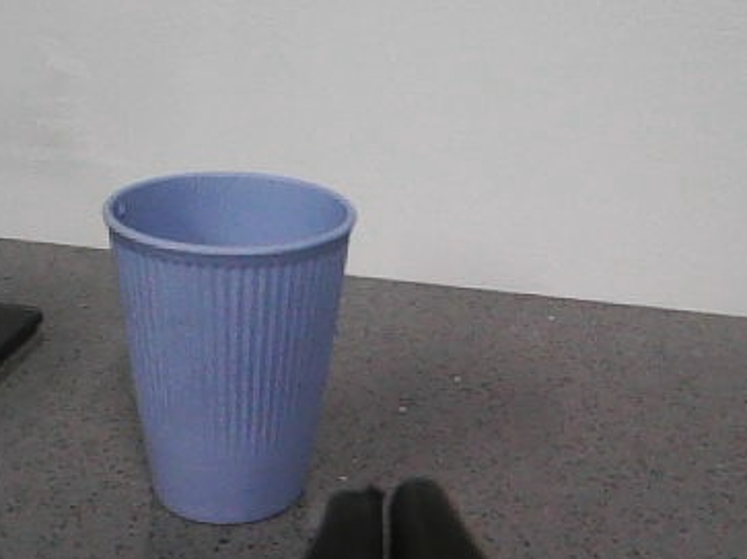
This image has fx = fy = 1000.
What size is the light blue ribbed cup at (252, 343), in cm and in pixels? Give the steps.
Real size ≈ 12.3 cm
Endpoints: (222, 172), (281, 508)
Apparent size = sqrt((281 - 222)^2 + (508 - 172)^2) = 341 px
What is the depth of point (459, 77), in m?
0.534
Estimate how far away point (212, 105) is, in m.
0.556
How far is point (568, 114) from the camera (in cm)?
53.2
